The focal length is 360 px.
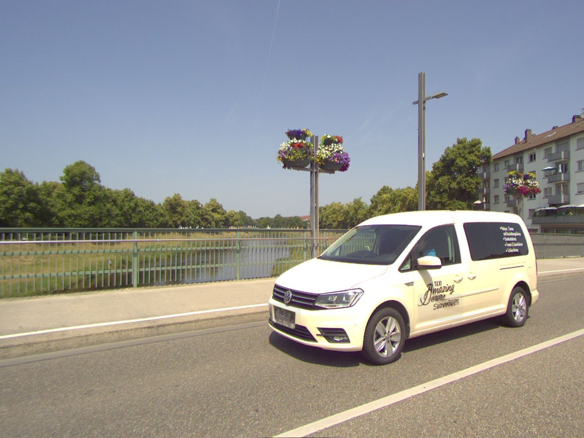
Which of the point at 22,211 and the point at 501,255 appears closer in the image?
the point at 501,255

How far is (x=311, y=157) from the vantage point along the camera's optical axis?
10.2 metres

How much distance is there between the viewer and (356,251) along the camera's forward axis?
5.88 m

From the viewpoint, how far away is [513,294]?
18.5 ft

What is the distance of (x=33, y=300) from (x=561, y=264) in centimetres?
4701

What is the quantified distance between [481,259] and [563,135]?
5678 centimetres

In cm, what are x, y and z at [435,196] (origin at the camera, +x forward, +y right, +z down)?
(6225, 2514, -371)

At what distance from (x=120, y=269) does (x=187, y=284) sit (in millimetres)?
1439

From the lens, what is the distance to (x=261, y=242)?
9.75 metres

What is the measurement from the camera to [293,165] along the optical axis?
1037cm

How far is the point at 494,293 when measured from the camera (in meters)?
5.32

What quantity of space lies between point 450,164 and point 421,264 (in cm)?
6328

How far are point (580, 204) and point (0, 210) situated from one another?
344ft

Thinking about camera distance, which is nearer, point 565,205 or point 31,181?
point 565,205

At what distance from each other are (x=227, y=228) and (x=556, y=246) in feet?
64.0

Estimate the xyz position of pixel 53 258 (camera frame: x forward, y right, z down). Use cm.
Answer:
(731, -479, 77)

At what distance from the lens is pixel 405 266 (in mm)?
4402

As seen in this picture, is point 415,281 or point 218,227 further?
point 218,227

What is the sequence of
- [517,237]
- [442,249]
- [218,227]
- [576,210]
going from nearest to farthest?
[442,249], [517,237], [218,227], [576,210]

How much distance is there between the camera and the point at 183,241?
8.72 metres

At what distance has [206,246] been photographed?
8.99m

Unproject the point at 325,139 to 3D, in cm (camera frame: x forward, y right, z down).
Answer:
(1090, 103, -231)

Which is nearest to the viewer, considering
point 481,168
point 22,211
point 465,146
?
point 465,146
